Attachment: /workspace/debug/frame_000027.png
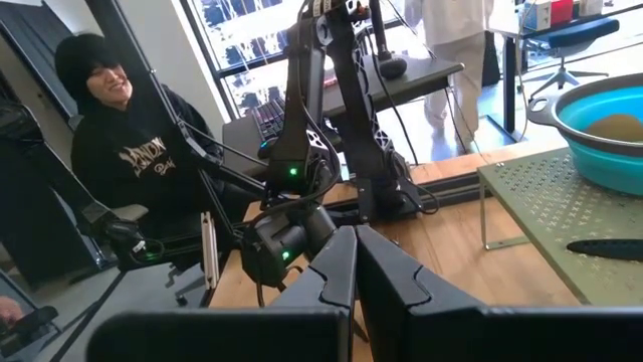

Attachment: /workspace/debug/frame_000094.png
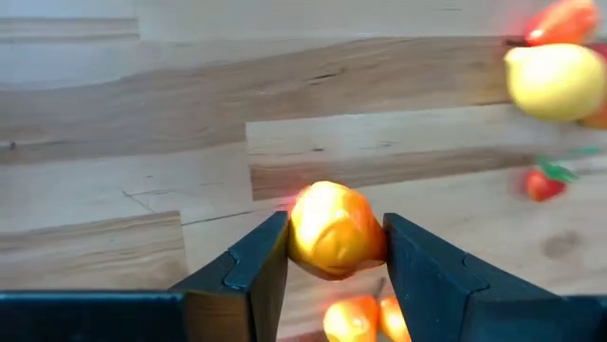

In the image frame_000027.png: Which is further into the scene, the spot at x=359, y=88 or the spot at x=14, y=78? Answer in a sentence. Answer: It's the spot at x=14, y=78.
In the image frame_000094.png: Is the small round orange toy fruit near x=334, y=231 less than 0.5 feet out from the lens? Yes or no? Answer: Yes
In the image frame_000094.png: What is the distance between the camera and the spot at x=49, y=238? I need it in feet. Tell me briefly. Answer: Around 0.5 feet.
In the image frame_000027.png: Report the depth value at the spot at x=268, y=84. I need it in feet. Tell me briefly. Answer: Somewhere near 11.7 feet.
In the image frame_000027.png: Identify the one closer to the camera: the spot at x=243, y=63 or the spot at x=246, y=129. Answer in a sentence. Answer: That's the spot at x=246, y=129.
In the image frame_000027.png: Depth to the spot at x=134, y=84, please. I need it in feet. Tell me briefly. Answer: Around 1.8 feet.
